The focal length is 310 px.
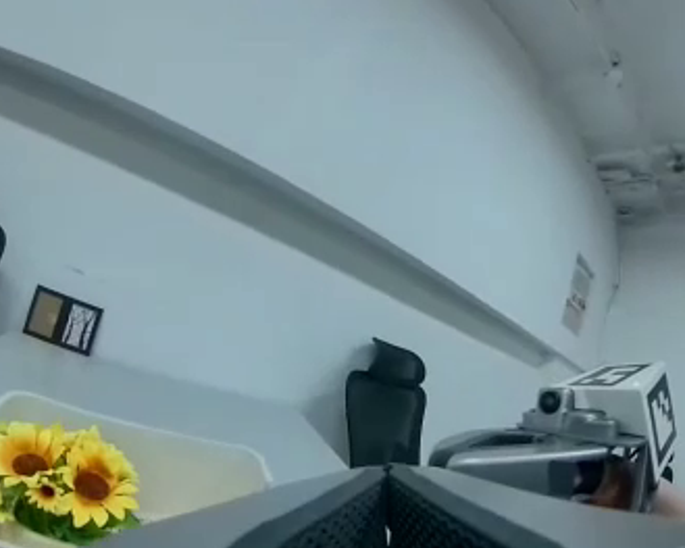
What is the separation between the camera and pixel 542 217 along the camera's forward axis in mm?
1607

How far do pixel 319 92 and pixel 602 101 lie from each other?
184.2 cm

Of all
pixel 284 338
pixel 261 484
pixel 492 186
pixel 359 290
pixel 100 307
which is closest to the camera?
pixel 261 484

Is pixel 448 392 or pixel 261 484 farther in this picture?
pixel 448 392

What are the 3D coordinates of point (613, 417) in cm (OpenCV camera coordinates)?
(17.2, 8.8, 14.3)

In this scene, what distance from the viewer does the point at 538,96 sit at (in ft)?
5.225

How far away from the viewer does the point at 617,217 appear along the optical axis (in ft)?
7.372

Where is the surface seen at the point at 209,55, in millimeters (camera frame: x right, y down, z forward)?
(-408, -660, 846)

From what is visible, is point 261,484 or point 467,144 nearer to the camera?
point 261,484

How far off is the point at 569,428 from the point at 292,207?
106.7 cm

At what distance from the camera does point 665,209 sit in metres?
1.887

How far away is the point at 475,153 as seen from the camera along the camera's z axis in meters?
1.340

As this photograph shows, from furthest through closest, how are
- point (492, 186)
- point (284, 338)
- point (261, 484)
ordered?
point (492, 186)
point (284, 338)
point (261, 484)

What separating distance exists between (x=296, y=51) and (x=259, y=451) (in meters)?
1.203

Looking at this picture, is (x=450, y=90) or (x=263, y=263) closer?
(x=263, y=263)

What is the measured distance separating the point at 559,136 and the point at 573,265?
0.873 m

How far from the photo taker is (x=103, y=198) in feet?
2.797

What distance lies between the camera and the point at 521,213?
1.505 metres

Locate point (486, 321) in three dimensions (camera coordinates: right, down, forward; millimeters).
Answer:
(793, 254, 1608)

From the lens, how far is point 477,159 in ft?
4.411

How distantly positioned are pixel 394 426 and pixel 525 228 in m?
1.230

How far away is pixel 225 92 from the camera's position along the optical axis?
87.5 cm

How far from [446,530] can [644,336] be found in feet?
9.583
